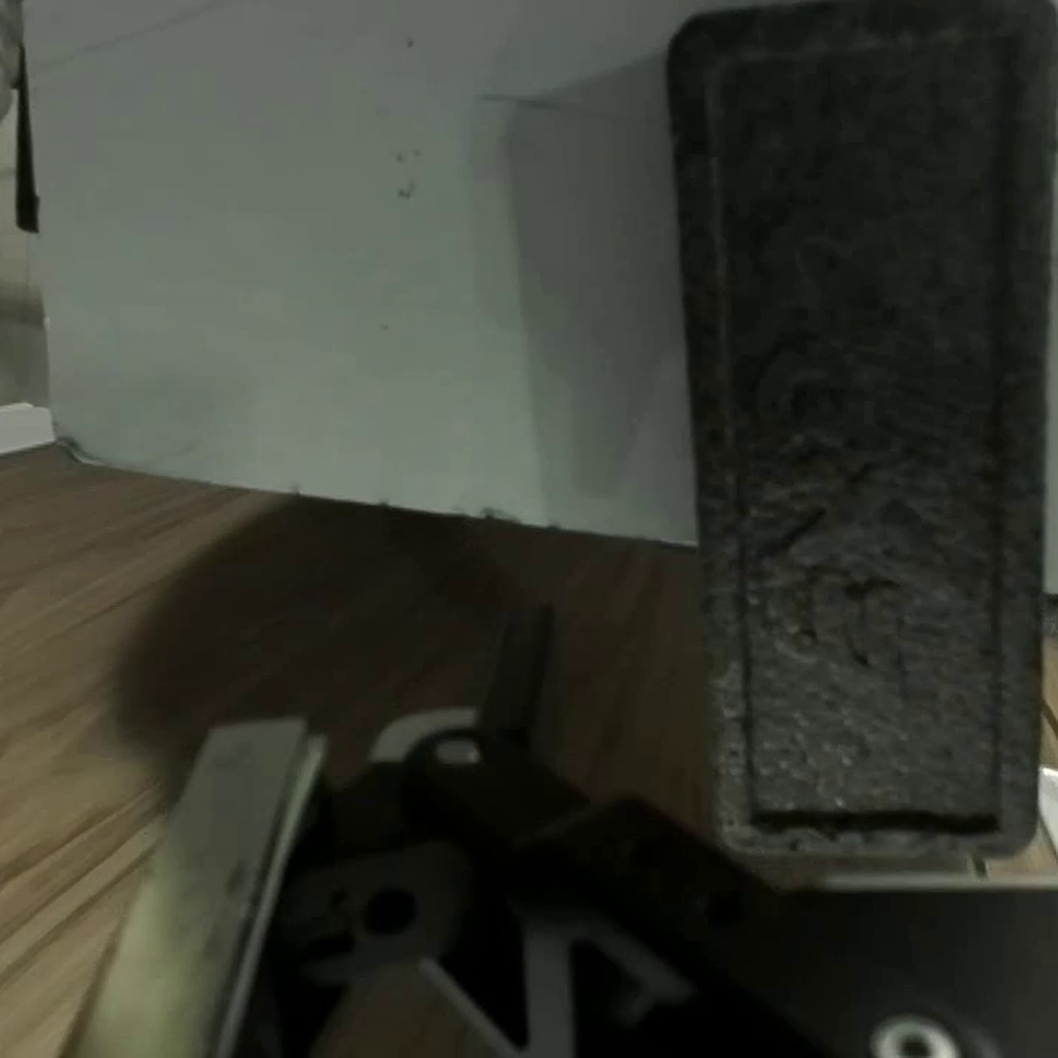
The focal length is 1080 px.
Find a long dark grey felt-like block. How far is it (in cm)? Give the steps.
Location: (860, 108)
Edges: (694, 426), (1044, 426)
Span in the image = 1044 - 694 = 350 px
True span ≈ 4.7 cm
Depth = focal length * true span / span in the image = 1080 * 4.7 / 350 = 14.5 cm
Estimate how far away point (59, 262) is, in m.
0.195
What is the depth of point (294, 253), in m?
0.186
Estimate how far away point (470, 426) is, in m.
0.188
